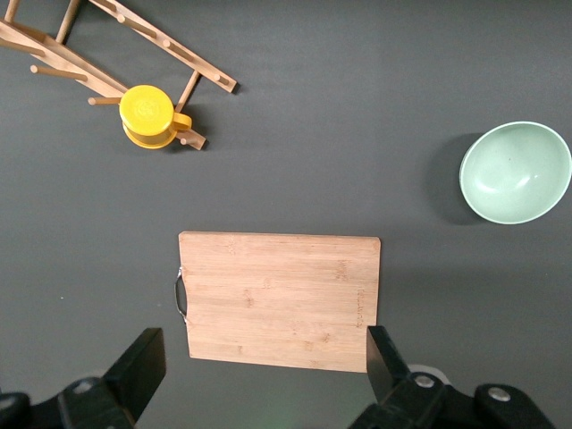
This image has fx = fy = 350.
Prompt: Quick one: depth of the wooden cutting board? Reply in plain English.
Response: Close to 580 mm.

Prompt: Determine the physical width of the wooden cutting board. Reply in plain English.
Response: 323 mm wide.

